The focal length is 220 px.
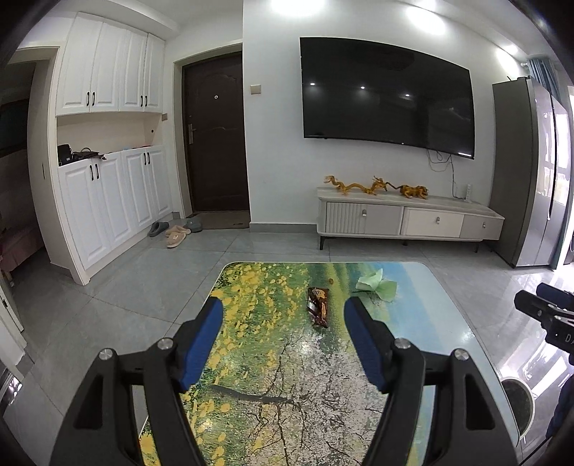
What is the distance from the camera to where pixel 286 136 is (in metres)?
1.620

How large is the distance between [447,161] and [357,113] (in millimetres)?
931

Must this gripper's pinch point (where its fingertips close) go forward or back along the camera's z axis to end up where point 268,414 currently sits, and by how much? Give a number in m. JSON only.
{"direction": "forward", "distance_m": 0.106}

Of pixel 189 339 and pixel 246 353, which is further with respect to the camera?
pixel 246 353

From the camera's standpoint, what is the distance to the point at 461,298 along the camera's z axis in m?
1.009

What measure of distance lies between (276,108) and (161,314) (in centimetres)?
167.2

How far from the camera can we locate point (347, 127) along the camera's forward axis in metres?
1.462

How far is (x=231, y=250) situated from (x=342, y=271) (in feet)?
4.239

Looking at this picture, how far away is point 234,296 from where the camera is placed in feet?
1.581

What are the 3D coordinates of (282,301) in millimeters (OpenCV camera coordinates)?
(-4, 129, 465)

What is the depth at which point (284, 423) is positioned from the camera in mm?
222

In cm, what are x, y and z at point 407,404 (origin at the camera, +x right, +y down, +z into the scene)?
(3.8, 5.0, 4.5)

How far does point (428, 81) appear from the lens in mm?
1147

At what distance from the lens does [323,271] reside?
0.565 meters

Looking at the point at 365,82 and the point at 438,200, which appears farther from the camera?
the point at 438,200

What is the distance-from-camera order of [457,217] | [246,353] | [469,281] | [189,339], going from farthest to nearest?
[457,217]
[469,281]
[246,353]
[189,339]

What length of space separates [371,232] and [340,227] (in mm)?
240

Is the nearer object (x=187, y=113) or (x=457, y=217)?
(x=457, y=217)

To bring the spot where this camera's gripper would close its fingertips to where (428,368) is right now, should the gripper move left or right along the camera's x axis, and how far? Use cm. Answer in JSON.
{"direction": "right", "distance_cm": 5.7}

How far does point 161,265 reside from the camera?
1.513 m

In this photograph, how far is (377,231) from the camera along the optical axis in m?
1.547

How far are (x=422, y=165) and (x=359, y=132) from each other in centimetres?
63.3

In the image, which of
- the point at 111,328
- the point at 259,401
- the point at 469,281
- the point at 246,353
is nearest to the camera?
the point at 259,401

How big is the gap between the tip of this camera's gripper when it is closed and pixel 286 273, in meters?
0.432

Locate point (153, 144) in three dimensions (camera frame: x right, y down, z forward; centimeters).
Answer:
(-159.3, -118.6, 214.6)

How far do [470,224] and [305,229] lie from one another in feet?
4.937

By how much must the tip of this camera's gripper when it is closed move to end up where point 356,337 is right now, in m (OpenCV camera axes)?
(0.035, 0.011, -0.037)
